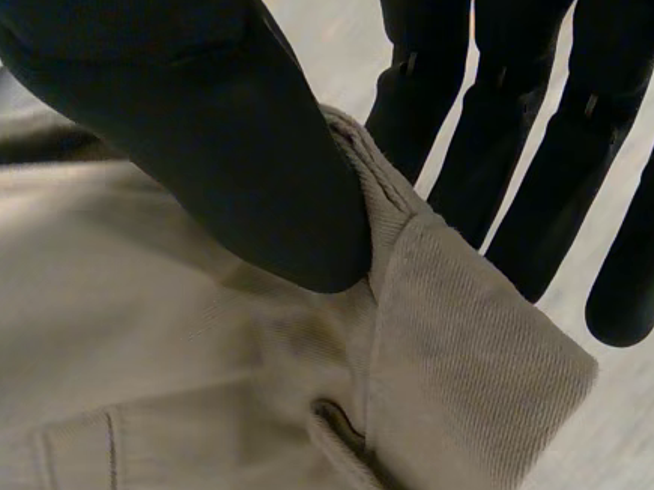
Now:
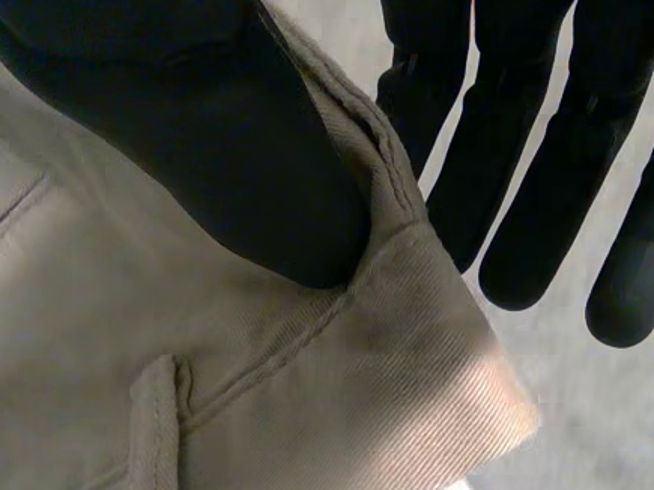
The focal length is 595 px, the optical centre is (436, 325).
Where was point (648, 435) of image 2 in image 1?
out of view
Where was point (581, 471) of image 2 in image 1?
out of view
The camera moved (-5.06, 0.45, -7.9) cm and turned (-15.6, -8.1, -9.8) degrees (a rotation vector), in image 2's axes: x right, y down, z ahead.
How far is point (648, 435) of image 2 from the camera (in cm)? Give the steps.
Match in image 1: out of view, so can't triangulate
Depth by eye ≈ 69.5 cm
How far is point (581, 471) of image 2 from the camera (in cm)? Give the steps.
Match in image 1: out of view, so can't triangulate
Depth by eye ≈ 72.6 cm
